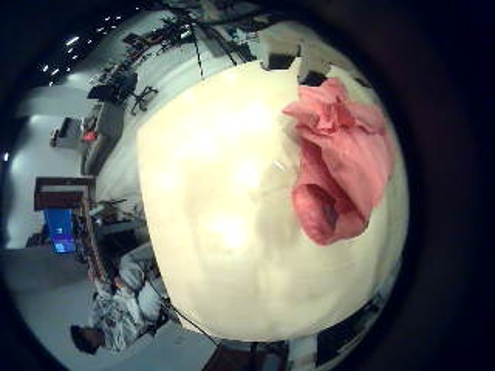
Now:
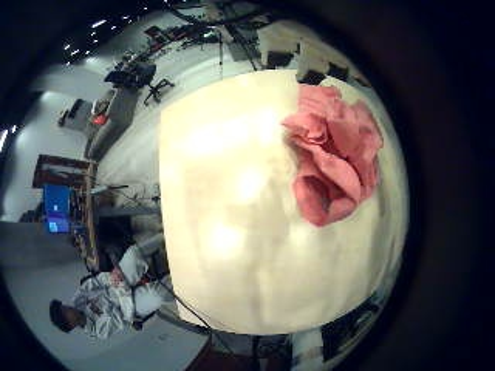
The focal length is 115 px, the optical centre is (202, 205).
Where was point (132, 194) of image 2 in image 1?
[131, 206]
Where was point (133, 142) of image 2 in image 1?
[127, 154]
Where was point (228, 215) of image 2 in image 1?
[206, 240]
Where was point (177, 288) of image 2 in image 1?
[175, 301]
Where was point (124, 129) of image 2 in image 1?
[116, 141]
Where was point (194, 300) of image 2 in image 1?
[194, 313]
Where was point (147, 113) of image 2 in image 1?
[136, 123]
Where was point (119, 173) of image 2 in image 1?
[118, 186]
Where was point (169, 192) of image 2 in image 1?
[153, 217]
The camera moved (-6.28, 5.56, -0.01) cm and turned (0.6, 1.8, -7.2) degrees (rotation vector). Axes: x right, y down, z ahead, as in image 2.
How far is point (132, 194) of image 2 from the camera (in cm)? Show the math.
Same point in image 1: (131, 206)
Lens distortion: too large to triangulate
Estimated depth ~ 169.7 cm
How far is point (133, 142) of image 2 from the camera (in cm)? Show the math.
Same point in image 1: (127, 154)
Lens distortion: too large to triangulate
Estimated depth ~ 178.8 cm
